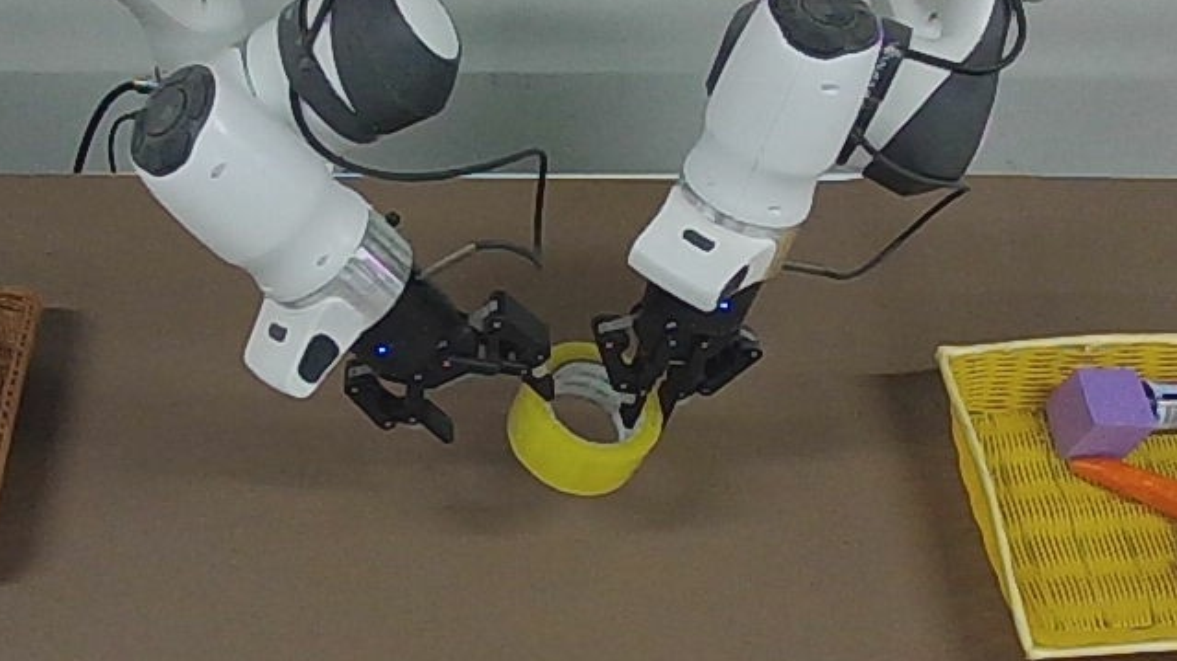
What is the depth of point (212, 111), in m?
0.625
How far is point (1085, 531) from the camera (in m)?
0.979
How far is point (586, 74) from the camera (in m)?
1.932
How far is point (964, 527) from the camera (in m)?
0.989
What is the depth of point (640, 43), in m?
1.867
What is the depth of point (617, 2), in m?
1.814
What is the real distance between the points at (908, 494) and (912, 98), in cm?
41.9
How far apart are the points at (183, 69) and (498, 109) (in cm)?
138.0
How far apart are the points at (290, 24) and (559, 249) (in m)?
0.536
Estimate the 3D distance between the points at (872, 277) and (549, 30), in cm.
89.1
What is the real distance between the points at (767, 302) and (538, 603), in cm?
40.7
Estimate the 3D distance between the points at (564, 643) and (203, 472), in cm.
36.2
